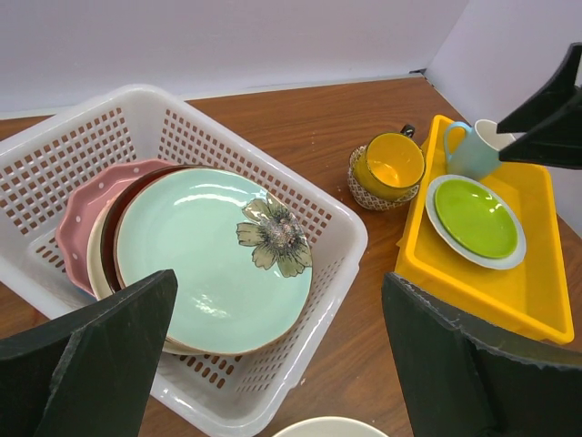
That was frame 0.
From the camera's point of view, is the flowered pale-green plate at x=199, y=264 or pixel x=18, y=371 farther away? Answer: flowered pale-green plate at x=199, y=264
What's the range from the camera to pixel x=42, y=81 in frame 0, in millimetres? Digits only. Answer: 497
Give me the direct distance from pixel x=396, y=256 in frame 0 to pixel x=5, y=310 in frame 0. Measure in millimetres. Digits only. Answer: 477
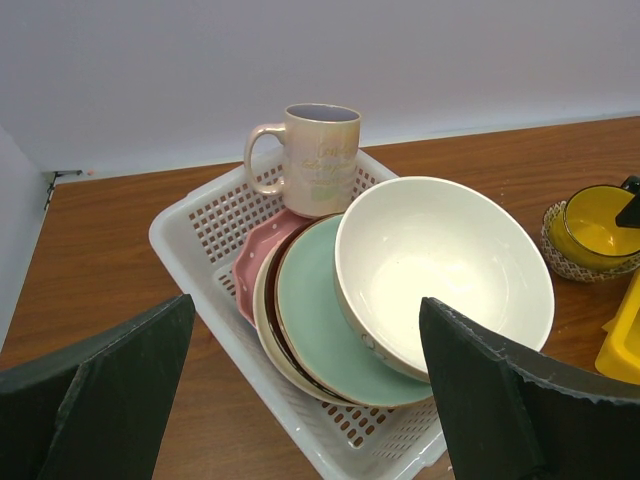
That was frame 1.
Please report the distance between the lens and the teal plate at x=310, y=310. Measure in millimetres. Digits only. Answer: 358
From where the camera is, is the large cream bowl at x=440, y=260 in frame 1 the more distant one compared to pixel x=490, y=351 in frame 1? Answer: Yes
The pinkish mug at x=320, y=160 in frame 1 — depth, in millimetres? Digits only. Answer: 418
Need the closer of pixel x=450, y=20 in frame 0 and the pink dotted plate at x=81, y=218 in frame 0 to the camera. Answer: pink dotted plate at x=81, y=218 in frame 0
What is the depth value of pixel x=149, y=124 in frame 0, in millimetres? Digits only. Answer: 453
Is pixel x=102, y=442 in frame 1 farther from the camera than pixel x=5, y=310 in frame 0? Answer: No
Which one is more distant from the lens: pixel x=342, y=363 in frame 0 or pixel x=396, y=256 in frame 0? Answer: pixel x=396, y=256 in frame 0
